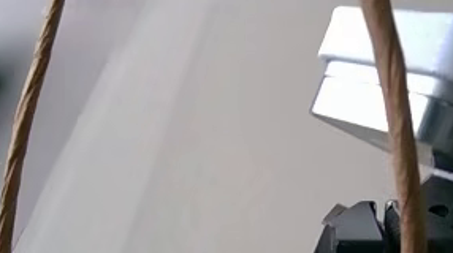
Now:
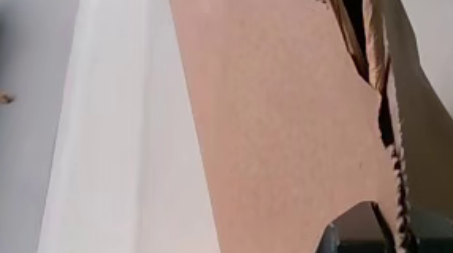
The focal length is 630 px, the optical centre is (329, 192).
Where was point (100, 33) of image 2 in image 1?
[107, 129]
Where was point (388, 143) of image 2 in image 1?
moved
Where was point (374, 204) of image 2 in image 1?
on the gripper
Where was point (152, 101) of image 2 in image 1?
[139, 241]
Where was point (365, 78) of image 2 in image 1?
moved
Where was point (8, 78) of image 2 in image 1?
out of view
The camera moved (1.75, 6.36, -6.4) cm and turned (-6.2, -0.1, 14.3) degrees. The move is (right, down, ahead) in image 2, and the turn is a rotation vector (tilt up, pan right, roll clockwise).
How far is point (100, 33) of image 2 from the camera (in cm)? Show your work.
In image 1: (107, 129)
Lens distortion: small
Corrected for the turn = (107, 129) rotated by (6.2, 0.1, -14.3) degrees = (88, 118)
Shift in y = 118 - 33 = 85 px
Pixels from centre = 118 - 192 = -74 px
Depth = (focal length · move down - pixels from centre · move ahead) / shift = (630 · 6.36 - (-74) · (-6.4)) / 85 = (4006.8 - 473.6) / 85 = 3533.2 / 85 = 41.6 cm
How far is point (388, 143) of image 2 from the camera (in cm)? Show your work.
In image 1: it moved, so can't triangulate
Depth by eye ≈ 8.3 cm
